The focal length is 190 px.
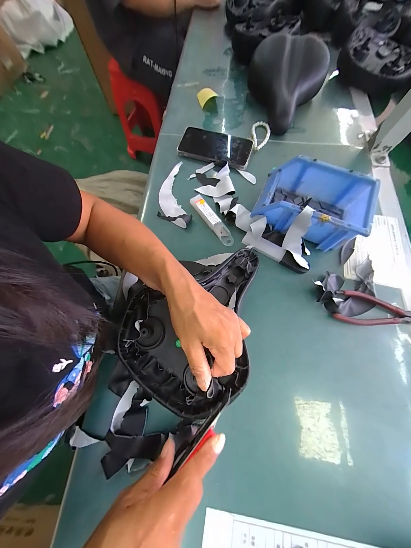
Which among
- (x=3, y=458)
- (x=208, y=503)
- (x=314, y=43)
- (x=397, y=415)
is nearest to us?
(x=3, y=458)

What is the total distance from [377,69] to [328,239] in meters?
0.58

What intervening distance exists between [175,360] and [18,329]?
17.0 centimetres

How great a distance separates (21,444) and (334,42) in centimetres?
127.3

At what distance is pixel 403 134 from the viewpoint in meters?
0.39

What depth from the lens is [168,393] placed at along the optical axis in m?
0.24

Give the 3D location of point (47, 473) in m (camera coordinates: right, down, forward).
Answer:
(-0.747, 0.942, 0.875)

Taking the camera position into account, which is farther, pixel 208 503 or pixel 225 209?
pixel 225 209

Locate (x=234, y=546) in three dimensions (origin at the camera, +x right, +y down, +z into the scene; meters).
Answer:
(0.036, 0.330, 0.225)

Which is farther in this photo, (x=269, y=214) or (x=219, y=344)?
(x=269, y=214)

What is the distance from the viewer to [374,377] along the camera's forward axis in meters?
0.28

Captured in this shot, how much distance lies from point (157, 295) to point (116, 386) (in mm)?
151

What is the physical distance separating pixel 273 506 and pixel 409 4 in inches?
59.02

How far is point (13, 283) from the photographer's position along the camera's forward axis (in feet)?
0.43

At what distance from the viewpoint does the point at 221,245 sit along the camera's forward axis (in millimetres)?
360

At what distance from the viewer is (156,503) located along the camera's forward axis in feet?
0.50

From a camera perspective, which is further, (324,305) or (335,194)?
(335,194)

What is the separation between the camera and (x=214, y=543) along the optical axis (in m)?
0.23

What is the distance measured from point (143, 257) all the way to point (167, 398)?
0.18 meters

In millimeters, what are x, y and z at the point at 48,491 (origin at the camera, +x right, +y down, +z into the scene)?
(-709, 980, 835)

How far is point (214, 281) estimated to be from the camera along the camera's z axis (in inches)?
11.16

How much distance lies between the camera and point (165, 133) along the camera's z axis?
466 mm

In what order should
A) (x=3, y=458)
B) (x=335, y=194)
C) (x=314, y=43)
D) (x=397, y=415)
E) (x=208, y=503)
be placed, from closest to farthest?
1. (x=3, y=458)
2. (x=208, y=503)
3. (x=397, y=415)
4. (x=335, y=194)
5. (x=314, y=43)
